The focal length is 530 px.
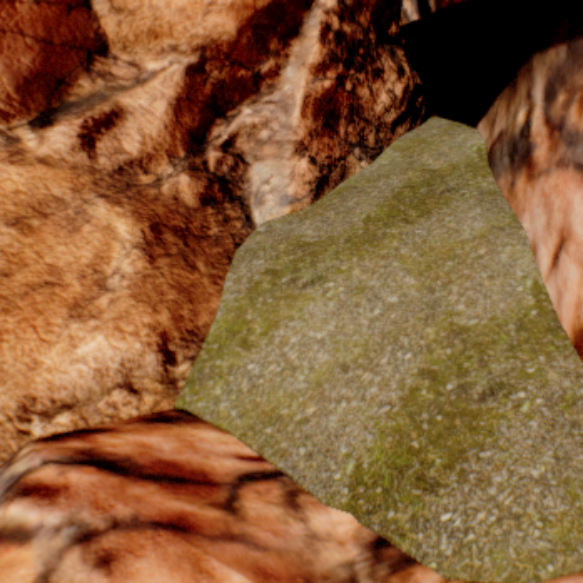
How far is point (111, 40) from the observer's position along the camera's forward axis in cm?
722

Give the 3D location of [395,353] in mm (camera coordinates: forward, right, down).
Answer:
(6734, 1322, 723)

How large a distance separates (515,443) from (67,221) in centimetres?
569

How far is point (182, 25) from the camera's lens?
7.21 m

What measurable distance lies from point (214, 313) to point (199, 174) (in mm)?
2184

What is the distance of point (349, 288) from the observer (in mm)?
7705

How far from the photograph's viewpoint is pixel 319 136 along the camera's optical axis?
9.12 meters

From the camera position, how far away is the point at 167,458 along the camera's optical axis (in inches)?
243

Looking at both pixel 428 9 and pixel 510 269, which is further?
pixel 428 9

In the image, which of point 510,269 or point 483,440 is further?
point 510,269

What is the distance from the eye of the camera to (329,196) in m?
9.87

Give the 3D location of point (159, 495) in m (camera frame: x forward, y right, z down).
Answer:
(5.53, -1.12, 1.77)

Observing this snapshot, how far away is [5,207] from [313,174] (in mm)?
4711

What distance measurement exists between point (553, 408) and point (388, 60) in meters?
7.16

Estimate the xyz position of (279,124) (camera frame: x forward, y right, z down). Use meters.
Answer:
(8.79, -0.18, -2.84)

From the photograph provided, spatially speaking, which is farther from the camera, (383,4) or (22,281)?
(383,4)

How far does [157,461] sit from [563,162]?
228 inches

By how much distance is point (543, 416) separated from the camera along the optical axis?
5.46 m

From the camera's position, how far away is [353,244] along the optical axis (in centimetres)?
833

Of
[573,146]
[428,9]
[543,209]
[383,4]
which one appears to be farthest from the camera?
[383,4]

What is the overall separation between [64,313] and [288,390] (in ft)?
8.89

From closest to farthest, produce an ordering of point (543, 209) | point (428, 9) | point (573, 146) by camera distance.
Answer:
point (573, 146), point (543, 209), point (428, 9)

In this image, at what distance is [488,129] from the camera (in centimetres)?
980
